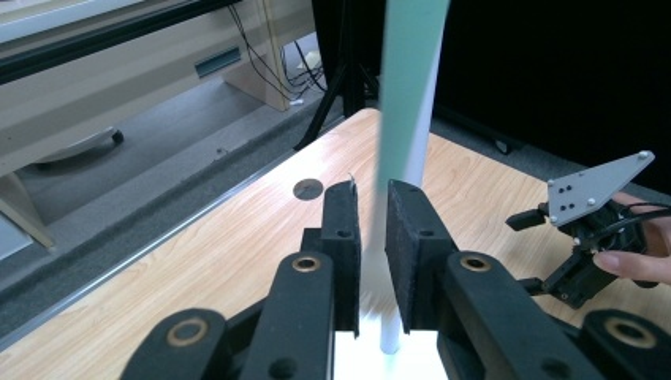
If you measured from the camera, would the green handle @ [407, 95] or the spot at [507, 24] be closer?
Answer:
The green handle @ [407, 95]
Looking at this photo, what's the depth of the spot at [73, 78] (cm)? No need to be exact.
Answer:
109cm
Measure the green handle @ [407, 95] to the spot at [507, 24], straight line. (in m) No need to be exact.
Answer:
1.24m
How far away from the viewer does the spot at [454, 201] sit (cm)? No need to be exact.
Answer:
52cm
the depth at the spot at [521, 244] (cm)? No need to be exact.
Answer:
46cm
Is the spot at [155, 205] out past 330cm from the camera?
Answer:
No
